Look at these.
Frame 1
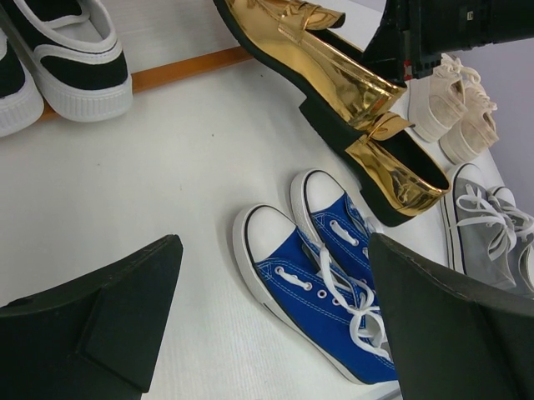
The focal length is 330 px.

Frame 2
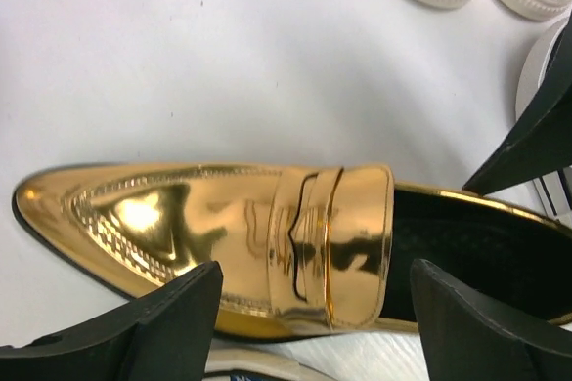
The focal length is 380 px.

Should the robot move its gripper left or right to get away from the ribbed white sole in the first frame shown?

Right

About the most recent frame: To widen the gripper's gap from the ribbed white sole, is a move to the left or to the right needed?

Left

